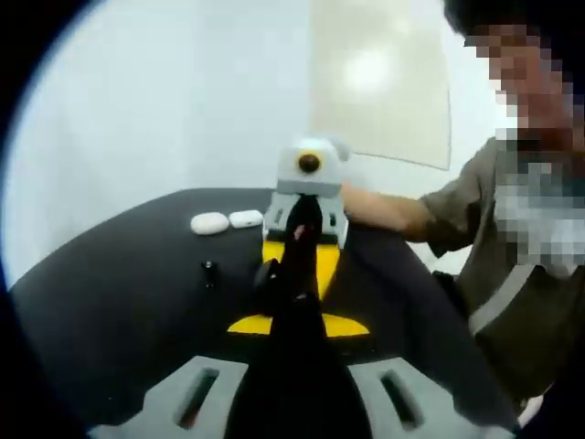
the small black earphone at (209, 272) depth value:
180 mm
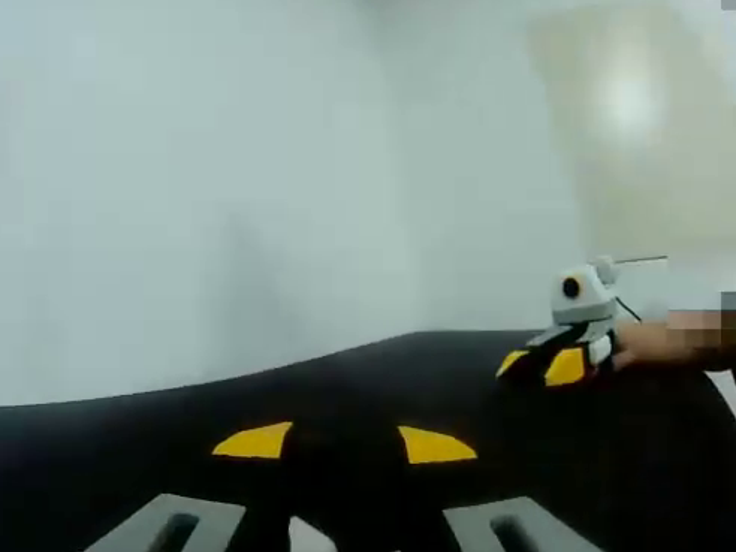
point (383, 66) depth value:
953 mm
